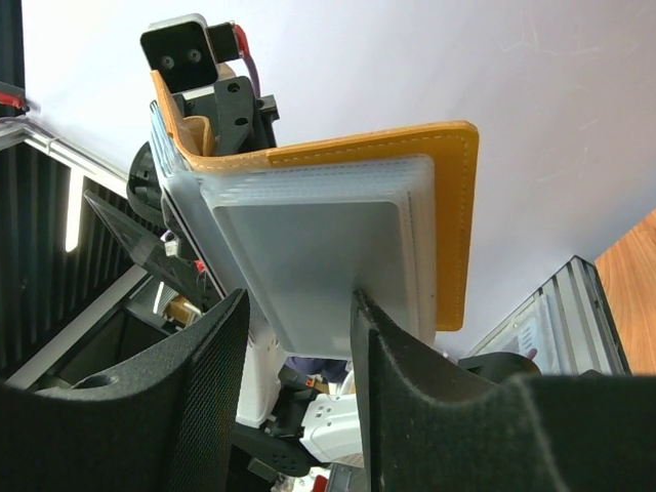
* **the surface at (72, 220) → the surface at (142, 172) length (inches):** 136.8
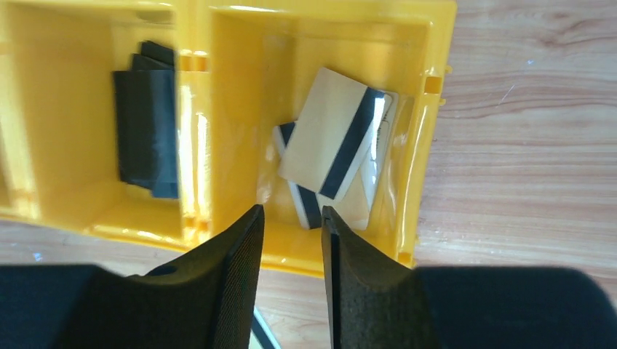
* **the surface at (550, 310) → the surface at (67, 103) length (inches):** 10.5
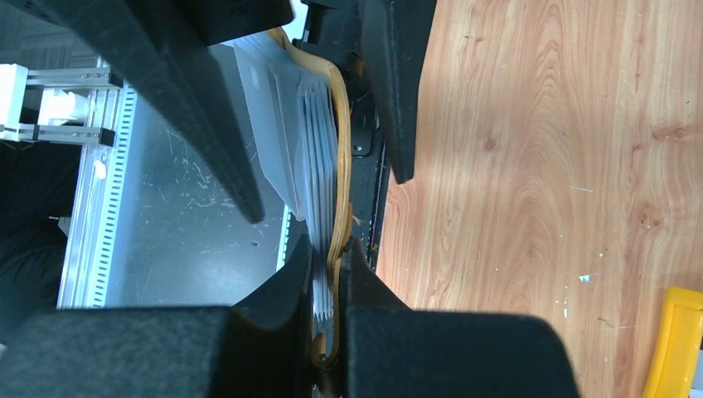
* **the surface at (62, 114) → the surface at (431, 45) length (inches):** 28.4
